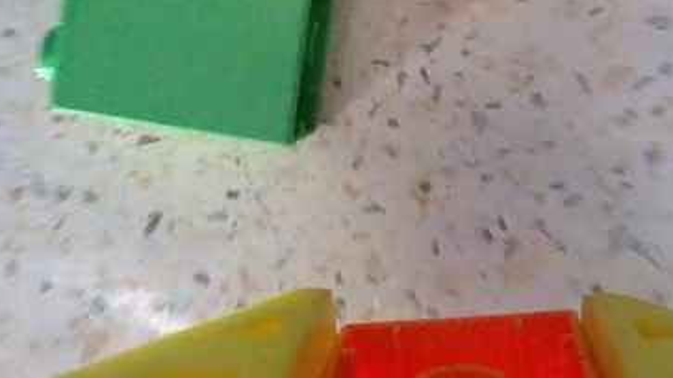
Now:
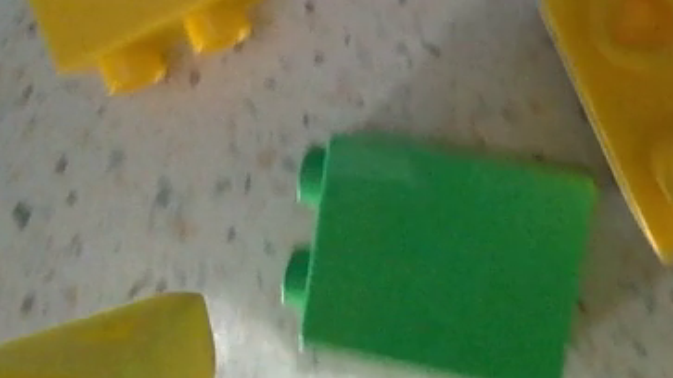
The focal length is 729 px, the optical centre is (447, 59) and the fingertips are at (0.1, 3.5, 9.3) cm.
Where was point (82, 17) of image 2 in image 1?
out of view
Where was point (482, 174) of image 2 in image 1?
out of view
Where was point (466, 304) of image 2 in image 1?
[199, 59]
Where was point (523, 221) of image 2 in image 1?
out of view
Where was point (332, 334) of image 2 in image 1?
[78, 99]
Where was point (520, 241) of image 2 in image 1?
out of view
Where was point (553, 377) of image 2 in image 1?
[282, 124]
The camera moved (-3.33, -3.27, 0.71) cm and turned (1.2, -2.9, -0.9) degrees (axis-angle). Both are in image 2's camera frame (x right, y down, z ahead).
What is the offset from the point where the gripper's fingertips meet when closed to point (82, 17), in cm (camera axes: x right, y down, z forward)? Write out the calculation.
Match in image 1: out of view, so can't triangulate
Estimated depth: about 10.9 cm
Right of the camera = (x - centre x) * depth / focal length = (82 - 447) * 10.9 / 729 = -5.5 cm
Down from the camera = (y - centre y) * depth / focal length = (17 - 59) * 10.9 / 729 = -0.6 cm
From the fingertips = (right, down, depth) - fingertips = (-5.5, -0.6, 10.9) - (0.1, 3.5, 9.3) = (-5.6, -4.1, 1.6) cm
Would closing now pinch that exact spot? no
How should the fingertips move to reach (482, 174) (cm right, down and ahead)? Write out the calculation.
Match in image 1: out of view, so can't triangulate
Estimated depth: about 10.1 cm
Right of the camera = (x - centre x) * depth / focal length = (482 - 447) * 10.1 / 729 = 0.5 cm
Down from the camera = (y - centre y) * depth / focal length = (174 - 59) * 10.1 / 729 = 1.6 cm
From the fingertips = (right, down, depth) - fingertips = (0.5, 1.6, 10.1) - (0.1, 3.5, 9.3) = (0.4, -1.9, 0.8) cm
Would closing now pinch that exact spot? no
